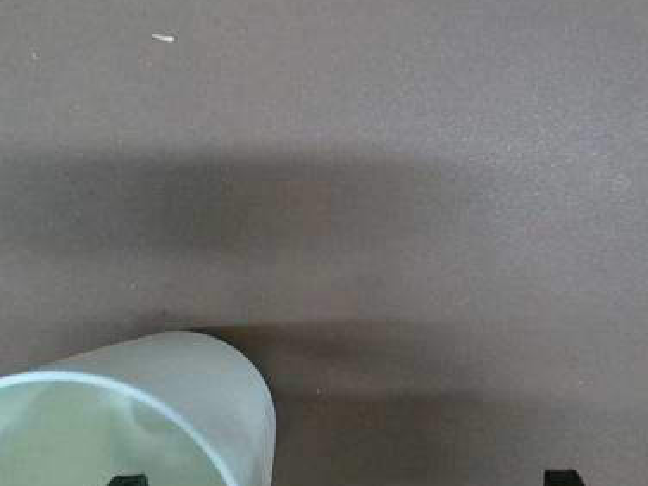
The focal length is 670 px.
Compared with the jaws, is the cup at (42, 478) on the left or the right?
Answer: Left
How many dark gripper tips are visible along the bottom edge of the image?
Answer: Two tips.
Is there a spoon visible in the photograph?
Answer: No, there is no spoon visible in the photograph.
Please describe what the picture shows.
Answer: The picture shows a plain white cup-like container partly in view at the lower left, on a brownish-grey surface with soft shadows and a few small specks, with two dark tips at the bottom edge.
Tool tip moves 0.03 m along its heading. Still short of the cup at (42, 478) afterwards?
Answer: No
